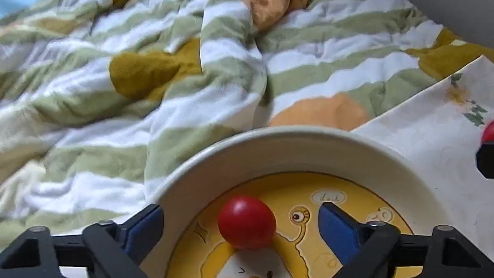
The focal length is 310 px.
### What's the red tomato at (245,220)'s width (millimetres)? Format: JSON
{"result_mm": 32}

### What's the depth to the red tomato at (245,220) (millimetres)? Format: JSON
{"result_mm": 164}

